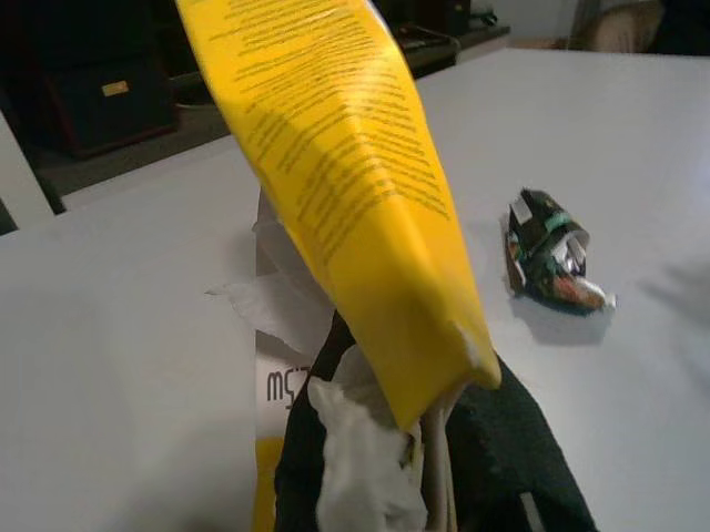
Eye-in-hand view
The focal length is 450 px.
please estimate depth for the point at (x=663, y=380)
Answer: 0.216 m
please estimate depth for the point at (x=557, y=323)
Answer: 0.252 m
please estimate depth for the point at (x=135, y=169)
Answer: 0.848 m
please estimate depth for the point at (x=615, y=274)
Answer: 0.282 m
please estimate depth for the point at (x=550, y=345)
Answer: 0.240 m
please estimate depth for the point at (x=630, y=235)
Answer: 0.316 m
